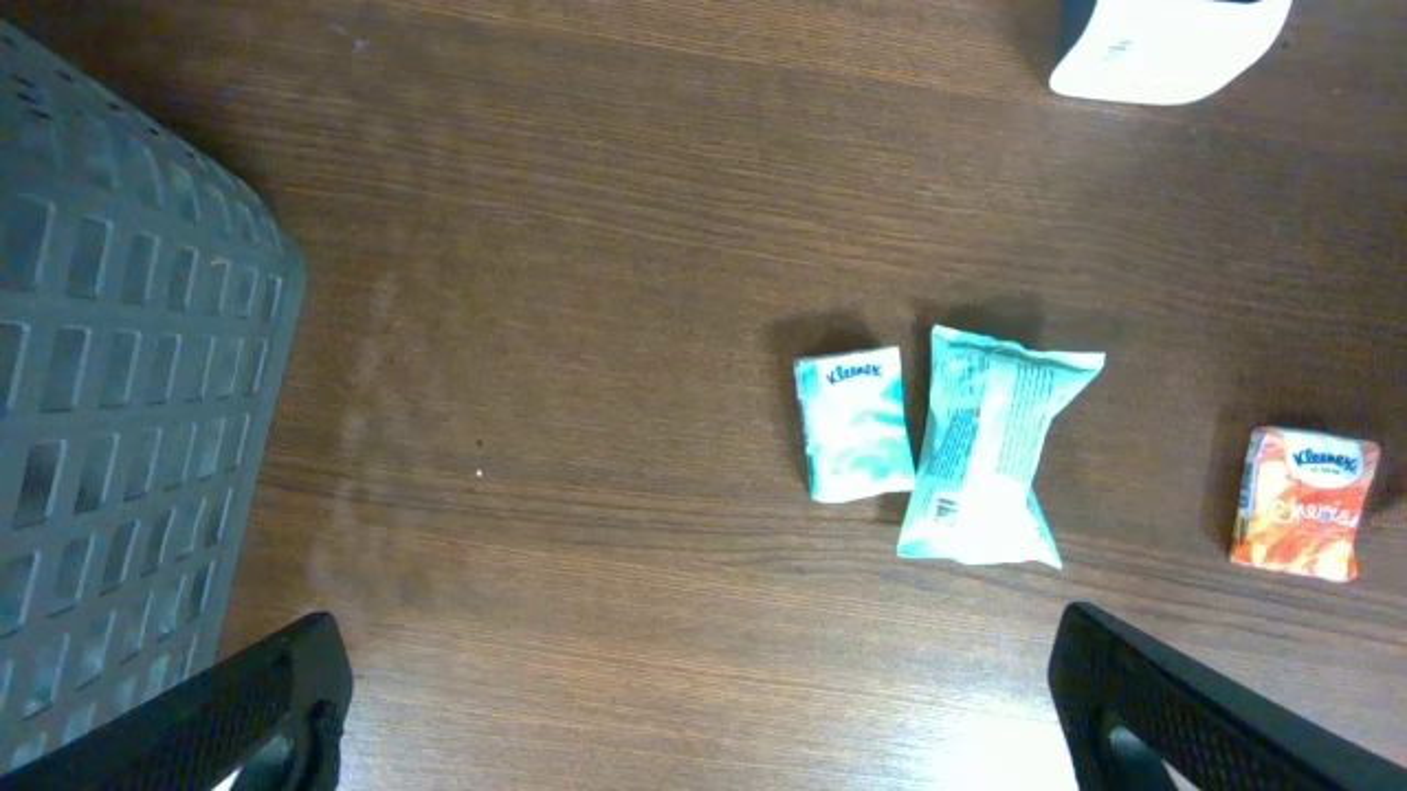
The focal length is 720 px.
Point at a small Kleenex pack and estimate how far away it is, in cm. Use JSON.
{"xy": [847, 383], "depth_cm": 36.1}
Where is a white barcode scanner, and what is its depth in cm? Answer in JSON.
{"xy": [1155, 51], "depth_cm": 34.4}
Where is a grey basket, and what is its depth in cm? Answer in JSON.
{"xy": [148, 260], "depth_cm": 24.6}
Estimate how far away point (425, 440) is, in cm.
38.7
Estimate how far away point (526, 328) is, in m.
0.388
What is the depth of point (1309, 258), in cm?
39.7
